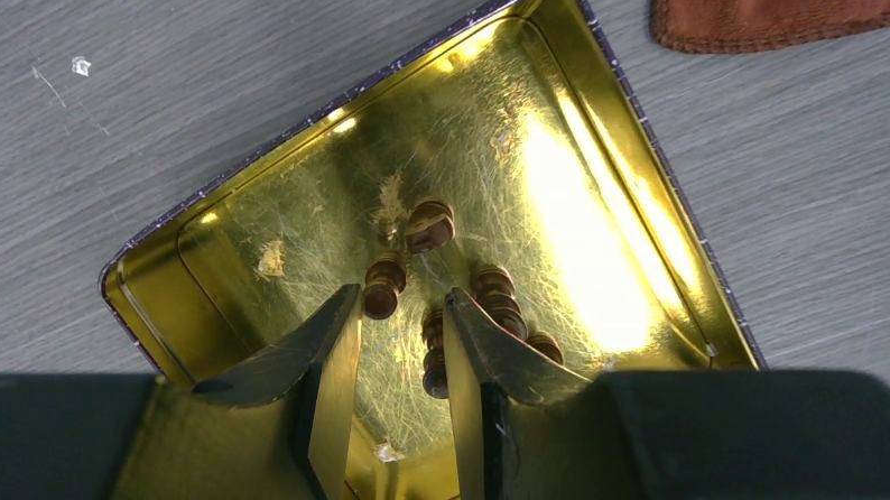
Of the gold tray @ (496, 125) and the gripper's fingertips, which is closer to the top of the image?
The gold tray @ (496, 125).
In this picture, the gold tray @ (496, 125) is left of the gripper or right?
Right.
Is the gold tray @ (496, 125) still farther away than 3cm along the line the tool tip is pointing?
Yes.
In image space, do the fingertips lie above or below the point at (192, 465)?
Above.
